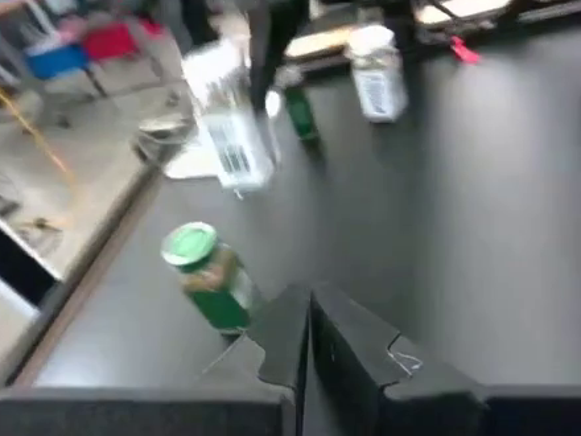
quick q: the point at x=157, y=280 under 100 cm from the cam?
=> yes
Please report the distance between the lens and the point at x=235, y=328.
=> 38.7 cm
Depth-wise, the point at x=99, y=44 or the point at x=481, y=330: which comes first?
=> the point at x=481, y=330
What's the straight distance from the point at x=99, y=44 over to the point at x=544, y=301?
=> 343.5 cm
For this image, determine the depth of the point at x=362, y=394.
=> 6.5 cm
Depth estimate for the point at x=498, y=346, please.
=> 31.5 cm
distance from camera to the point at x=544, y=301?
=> 32.8 cm
